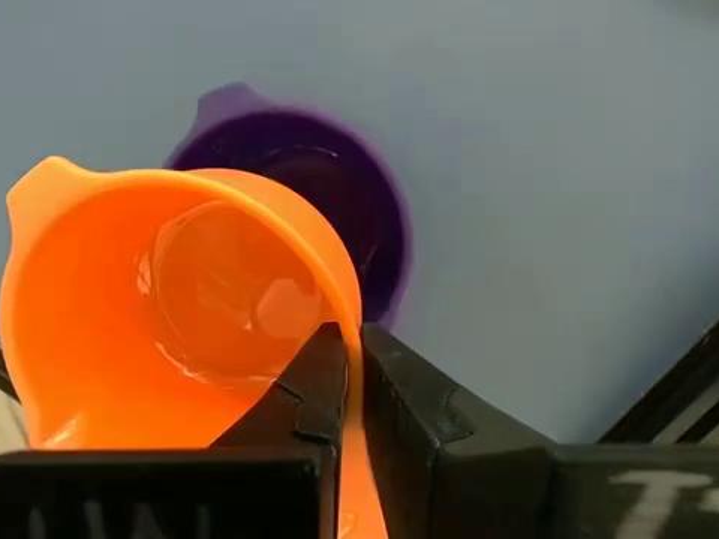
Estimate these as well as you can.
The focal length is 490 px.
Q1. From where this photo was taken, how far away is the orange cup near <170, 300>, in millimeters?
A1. 131

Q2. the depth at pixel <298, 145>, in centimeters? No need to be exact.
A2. 21

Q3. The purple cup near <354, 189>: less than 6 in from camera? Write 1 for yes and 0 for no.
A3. 0

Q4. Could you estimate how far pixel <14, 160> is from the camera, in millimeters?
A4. 224

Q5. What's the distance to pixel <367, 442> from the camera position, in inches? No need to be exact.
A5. 4

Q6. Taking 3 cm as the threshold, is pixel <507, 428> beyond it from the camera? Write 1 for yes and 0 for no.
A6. 1

